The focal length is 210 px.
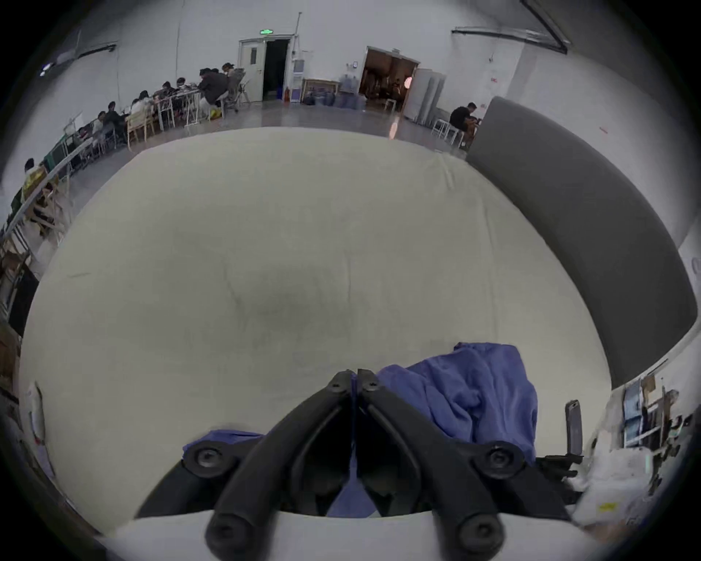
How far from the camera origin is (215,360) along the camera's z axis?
0.704 ft

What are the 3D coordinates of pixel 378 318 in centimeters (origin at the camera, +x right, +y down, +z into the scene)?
(4.0, 5.4, 29.6)

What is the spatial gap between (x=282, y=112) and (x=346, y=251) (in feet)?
15.068

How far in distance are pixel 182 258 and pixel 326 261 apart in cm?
26.1

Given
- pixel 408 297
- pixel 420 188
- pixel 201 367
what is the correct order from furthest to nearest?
pixel 420 188
pixel 408 297
pixel 201 367

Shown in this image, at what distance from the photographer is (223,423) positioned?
173 millimetres

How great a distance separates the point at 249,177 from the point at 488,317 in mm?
645

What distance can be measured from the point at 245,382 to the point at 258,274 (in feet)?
0.528

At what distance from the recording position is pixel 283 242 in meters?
0.346

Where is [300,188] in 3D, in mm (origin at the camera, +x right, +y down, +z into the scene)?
(-120, -222, 457)

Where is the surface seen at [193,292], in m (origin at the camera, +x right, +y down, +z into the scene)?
(-0.239, 0.017, 0.258)

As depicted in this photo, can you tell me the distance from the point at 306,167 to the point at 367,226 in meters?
0.297

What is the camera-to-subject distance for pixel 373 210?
1.488 feet

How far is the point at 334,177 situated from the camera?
0.519m

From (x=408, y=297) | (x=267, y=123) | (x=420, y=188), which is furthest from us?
(x=267, y=123)

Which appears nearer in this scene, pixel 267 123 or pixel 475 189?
pixel 475 189

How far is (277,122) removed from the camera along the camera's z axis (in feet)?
8.356

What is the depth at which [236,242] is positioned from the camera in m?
0.327

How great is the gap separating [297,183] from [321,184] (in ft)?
0.197

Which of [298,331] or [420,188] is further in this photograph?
[420,188]

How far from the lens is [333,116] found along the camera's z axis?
3.287m

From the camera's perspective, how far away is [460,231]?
0.487 meters

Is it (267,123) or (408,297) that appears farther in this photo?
(267,123)
